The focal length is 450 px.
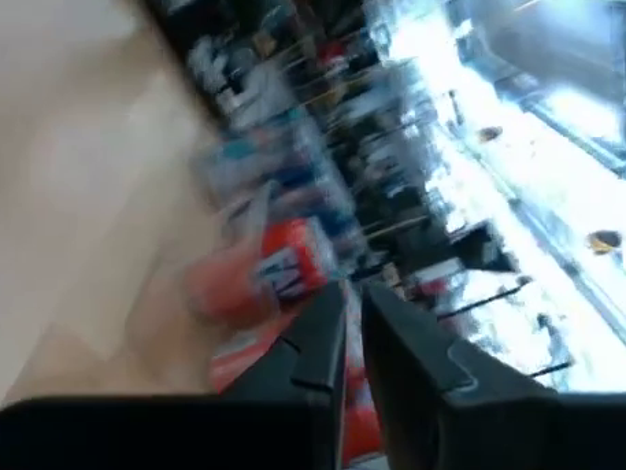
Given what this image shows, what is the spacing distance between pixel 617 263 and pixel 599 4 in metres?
2.026

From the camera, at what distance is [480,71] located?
4.007 metres

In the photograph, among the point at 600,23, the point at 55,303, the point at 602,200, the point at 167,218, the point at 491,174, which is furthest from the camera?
the point at 491,174

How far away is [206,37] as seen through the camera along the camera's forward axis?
62.5 cm

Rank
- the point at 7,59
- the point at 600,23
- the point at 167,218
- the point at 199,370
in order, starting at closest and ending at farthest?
the point at 7,59 → the point at 199,370 → the point at 167,218 → the point at 600,23

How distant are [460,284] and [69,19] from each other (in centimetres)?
363.0

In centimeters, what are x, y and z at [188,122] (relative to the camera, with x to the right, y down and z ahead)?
(-15.8, -14.2, 55.8)

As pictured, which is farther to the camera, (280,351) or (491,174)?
(491,174)

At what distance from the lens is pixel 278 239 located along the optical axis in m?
0.382

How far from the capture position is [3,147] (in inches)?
9.92

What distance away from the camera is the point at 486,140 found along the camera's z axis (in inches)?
165.80

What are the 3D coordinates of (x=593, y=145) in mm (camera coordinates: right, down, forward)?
(2254, -716, 3613)

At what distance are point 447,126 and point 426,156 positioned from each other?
371 mm

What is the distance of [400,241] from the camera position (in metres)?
3.877

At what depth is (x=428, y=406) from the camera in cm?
6.6

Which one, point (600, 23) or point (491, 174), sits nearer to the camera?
point (600, 23)

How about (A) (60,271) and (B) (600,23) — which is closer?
(A) (60,271)

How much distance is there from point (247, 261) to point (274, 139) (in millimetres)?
215

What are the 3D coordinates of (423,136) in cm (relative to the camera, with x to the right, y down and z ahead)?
(102.9, -92.0, 416.9)

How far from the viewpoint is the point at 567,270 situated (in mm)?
4081

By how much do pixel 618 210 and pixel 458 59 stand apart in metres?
1.826

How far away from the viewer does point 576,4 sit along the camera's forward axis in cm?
335.0

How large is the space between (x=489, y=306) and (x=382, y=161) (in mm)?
1662
